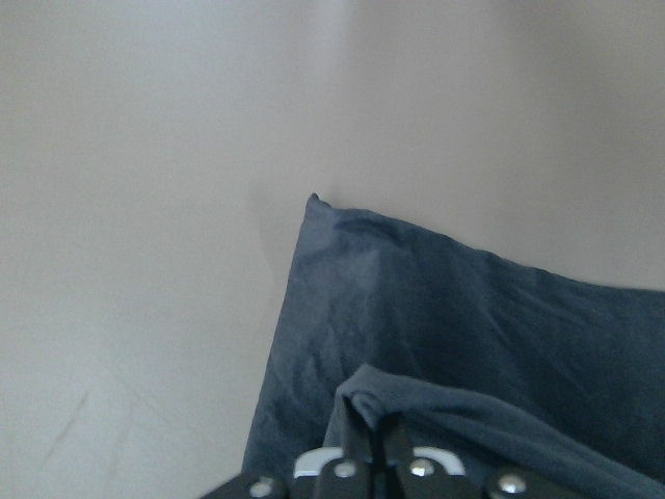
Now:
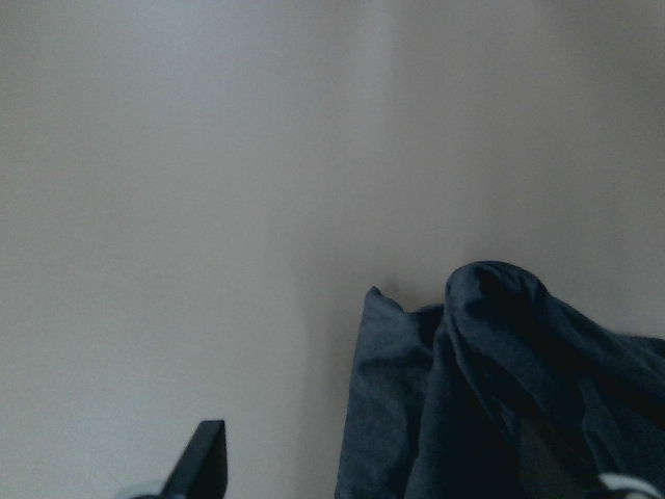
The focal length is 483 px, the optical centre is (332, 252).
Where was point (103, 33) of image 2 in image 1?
out of view
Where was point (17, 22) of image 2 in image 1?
out of view
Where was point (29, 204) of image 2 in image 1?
[61, 50]
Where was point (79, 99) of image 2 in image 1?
out of view
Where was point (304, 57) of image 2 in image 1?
out of view
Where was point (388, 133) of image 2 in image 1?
[337, 27]
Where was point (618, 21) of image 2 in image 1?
out of view
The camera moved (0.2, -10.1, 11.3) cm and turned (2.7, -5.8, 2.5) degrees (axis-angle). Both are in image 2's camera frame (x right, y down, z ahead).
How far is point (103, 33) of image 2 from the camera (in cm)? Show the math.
Match in image 1: out of view, so can't triangulate
Depth ≈ 33.5 cm
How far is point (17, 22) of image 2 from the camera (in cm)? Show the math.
Match in image 1: out of view, so can't triangulate
Depth ≈ 33.4 cm
